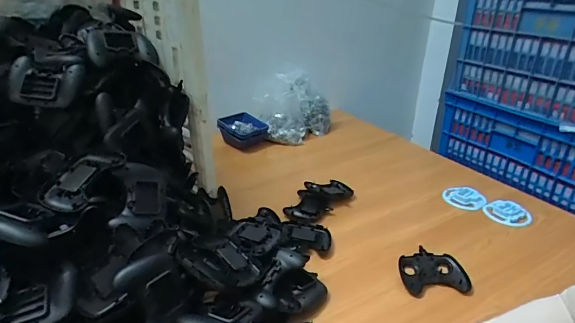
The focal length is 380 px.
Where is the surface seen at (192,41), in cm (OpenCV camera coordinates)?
(-18.1, -22.9, 71.6)

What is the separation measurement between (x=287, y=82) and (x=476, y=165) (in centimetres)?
81.9

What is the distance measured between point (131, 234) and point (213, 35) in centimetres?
62.6

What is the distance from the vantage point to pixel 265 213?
885 millimetres

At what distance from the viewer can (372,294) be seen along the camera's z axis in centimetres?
70.4

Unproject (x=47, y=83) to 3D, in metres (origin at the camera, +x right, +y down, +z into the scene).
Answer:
(-0.402, -0.131, 0.625)

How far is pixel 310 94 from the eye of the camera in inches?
52.00

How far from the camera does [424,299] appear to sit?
689mm

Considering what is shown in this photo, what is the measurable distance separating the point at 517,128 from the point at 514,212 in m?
0.456

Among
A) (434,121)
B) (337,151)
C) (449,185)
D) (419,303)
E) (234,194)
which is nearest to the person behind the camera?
(419,303)

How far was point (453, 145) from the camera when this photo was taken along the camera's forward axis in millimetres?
1522

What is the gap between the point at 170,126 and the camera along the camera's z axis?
0.732 meters

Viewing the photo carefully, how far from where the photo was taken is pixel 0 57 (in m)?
0.651

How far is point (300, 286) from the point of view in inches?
26.44

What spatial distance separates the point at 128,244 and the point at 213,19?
61.8 centimetres

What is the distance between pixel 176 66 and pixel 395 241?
601mm

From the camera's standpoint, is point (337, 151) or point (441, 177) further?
point (337, 151)

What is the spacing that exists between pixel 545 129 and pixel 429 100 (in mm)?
501

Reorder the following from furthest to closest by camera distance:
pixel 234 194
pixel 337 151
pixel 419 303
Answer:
pixel 337 151 → pixel 234 194 → pixel 419 303

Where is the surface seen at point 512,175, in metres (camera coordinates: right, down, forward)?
(0.812, 0.051, 1.377)

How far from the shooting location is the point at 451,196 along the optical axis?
3.270 feet

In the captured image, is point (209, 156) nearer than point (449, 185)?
Yes

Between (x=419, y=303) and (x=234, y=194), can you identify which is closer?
(x=419, y=303)
